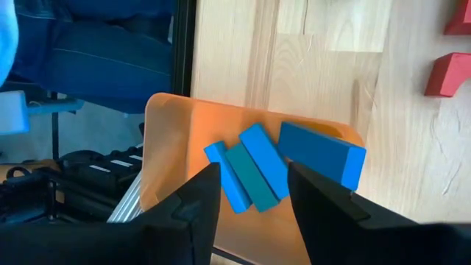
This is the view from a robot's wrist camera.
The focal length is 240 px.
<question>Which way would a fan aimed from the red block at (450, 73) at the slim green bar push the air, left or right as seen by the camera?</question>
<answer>Left</answer>
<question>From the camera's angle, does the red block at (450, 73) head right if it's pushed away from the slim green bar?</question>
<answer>Yes</answer>
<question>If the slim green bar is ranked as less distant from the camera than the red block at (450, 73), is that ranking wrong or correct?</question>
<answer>Wrong</answer>
